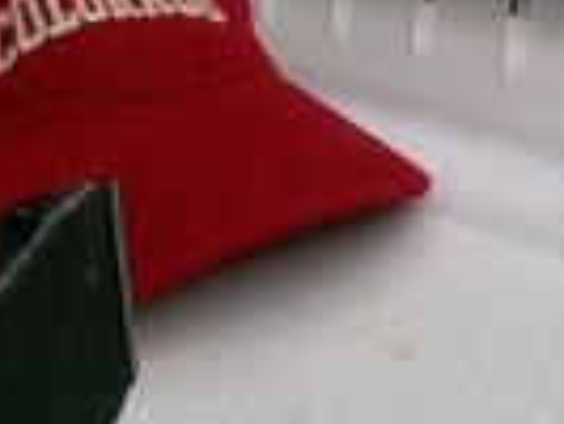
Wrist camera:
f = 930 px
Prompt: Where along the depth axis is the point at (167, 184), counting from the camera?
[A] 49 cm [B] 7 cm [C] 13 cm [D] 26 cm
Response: [D] 26 cm

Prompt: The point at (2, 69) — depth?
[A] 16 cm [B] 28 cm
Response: [B] 28 cm

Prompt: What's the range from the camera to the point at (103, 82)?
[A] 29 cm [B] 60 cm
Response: [A] 29 cm

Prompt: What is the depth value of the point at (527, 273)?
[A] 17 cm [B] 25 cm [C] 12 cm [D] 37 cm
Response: [B] 25 cm

